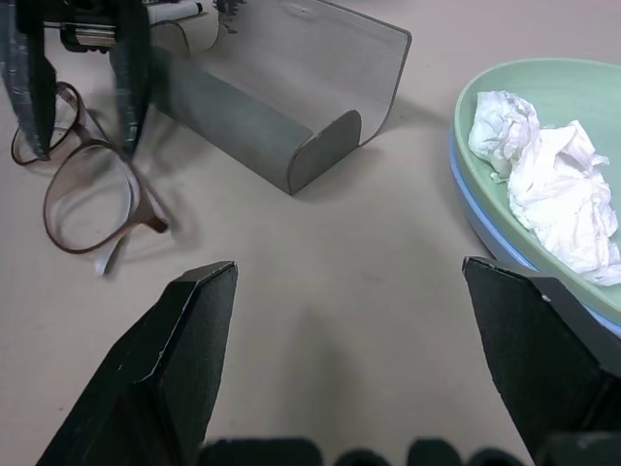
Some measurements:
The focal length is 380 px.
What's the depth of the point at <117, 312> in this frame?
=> 5.5 inches.
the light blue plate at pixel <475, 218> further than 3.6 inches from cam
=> Yes.
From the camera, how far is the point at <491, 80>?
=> 7.5 inches.
